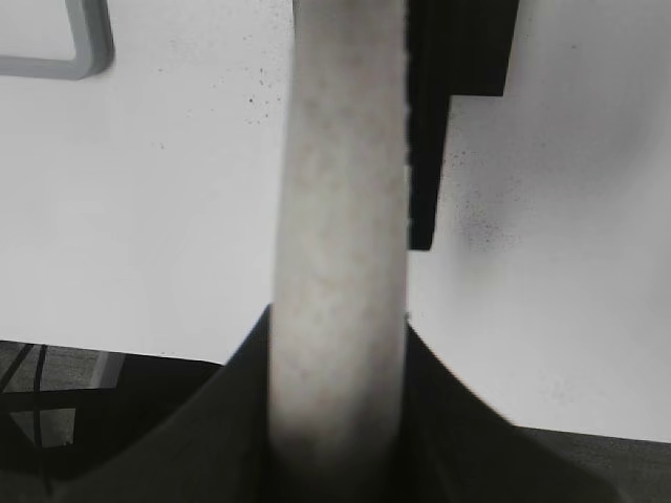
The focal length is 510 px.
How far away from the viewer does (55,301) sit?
286 mm

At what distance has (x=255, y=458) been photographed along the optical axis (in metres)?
0.07

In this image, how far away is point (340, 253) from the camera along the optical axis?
0.07 metres

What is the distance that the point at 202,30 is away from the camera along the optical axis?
0.20m

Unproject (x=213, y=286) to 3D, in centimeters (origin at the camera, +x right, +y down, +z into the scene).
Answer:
(-6.5, 2.9, 26.8)

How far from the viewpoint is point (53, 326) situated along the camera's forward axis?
0.973 ft

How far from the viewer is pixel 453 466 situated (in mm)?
61

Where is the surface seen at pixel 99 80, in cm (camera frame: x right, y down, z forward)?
(-10.0, -6.3, 21.7)

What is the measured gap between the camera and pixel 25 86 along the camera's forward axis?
222 millimetres

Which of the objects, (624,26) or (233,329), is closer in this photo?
(624,26)

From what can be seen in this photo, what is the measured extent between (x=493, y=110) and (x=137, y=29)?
143 mm

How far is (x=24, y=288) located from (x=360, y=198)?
282mm

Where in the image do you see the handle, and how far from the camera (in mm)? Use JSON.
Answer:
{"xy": [342, 211], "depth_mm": 65}

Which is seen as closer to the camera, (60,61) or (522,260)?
(60,61)

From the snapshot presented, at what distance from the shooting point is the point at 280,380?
0.234 feet

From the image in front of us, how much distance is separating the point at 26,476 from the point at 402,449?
508mm

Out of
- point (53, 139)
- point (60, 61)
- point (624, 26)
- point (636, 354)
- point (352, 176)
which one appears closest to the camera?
point (352, 176)

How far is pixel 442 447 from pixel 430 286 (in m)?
0.19
